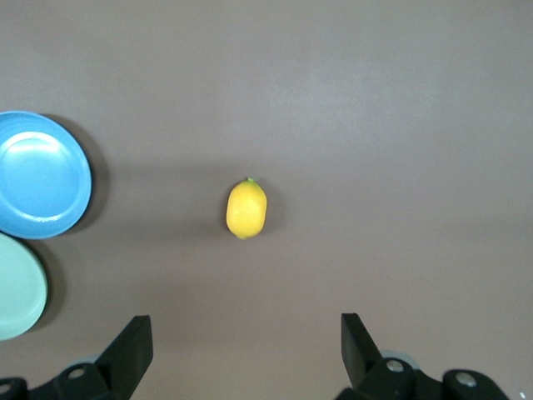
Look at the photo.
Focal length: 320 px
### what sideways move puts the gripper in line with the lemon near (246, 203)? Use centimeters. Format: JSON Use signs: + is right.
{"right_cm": -2}

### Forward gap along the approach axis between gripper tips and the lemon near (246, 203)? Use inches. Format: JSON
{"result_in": 12}

